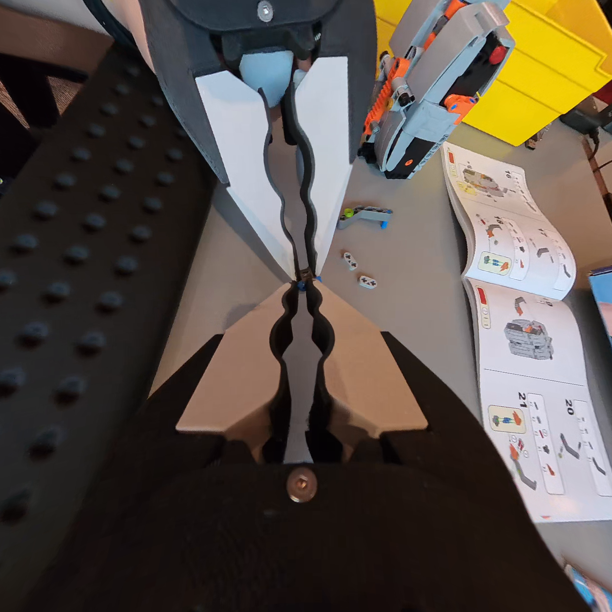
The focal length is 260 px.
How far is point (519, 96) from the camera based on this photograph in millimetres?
292

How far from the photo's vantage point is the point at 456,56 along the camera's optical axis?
6.32 inches

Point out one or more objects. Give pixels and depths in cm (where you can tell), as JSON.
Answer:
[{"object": "yellow bin", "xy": [536, 66], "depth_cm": 26.4}, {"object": "grey bent beam", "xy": [364, 216], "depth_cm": 22.2}, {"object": "half-built model", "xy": [430, 99], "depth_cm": 18.6}, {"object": "blue pin", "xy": [300, 285]}]

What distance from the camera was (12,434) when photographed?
107mm

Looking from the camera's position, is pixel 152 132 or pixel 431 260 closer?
pixel 152 132

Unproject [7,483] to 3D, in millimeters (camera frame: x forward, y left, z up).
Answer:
(102, 118, -70)

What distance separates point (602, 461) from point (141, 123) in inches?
17.27

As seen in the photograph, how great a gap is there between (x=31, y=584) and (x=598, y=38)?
0.622 m

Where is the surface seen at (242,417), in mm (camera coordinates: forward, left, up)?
(67, 16, -29)

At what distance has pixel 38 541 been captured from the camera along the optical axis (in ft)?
0.326

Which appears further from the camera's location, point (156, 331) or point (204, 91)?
point (156, 331)

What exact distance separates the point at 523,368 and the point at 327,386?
232 mm

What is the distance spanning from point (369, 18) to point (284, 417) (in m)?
0.195

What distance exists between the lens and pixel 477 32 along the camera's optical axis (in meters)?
0.149

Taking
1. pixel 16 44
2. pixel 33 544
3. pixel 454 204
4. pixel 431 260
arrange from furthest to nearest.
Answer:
pixel 16 44 → pixel 454 204 → pixel 431 260 → pixel 33 544

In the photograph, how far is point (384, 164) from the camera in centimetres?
23.7

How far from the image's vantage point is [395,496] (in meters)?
0.049

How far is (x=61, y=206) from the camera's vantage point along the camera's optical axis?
0.142 m
